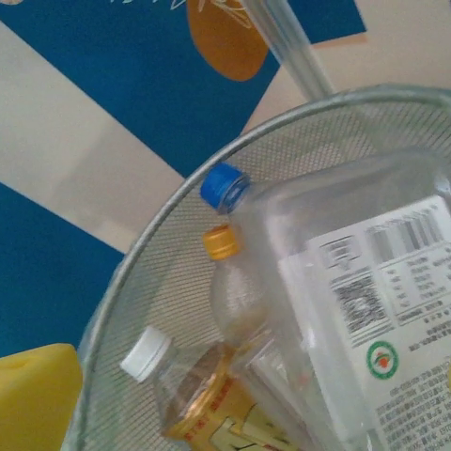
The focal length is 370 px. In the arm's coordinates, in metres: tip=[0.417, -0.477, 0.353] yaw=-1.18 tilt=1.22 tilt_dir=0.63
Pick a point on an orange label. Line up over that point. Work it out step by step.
Orange label: pixel (225, 413)
Where the gripper would land: (364, 416)
Gap right in the picture ~ -0.092 m
Gap up in the picture ~ 0.019 m
Picture right, in the arm's axes = (cos(yaw), sin(yaw)) = (cos(-1.18), sin(-1.18)) = (0.381, -0.925)
Picture up, in the arm's axes = (-sin(yaw), cos(yaw)) = (0.925, 0.381)
Move = gap right * picture right + gap up * picture up = -0.092 * (0.381, -0.925) + 0.019 * (0.925, 0.381) = (-0.017, 0.092) m
Target = tip + move = (0.417, -0.477) + (-0.017, 0.092) = (0.400, -0.385) m
Length of the move = sqrt((-0.017)**2 + 0.092**2) = 0.094 m
Lined up already (within 0.02 m)? 0.094 >= 0.02, so no
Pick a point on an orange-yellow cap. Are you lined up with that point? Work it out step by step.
Orange-yellow cap: pixel (222, 243)
Where the gripper would land: (364, 416)
Gap right in the picture ~ -0.084 m
Gap up in the picture ~ 0.123 m
Picture right, in the arm's axes = (cos(yaw), sin(yaw)) = (cos(-1.18), sin(-1.18)) = (0.381, -0.925)
Picture up, in the arm's axes = (-sin(yaw), cos(yaw)) = (0.925, 0.381)
Move = gap right * picture right + gap up * picture up = -0.084 * (0.381, -0.925) + 0.123 * (0.925, 0.381) = (0.082, 0.125) m
Target = tip + move = (0.417, -0.477) + (0.082, 0.125) = (0.499, -0.352) m
Length of the move = sqrt(0.082**2 + 0.125**2) = 0.149 m
Lined up (within 0.02 m)? 0.149 >= 0.02, so no
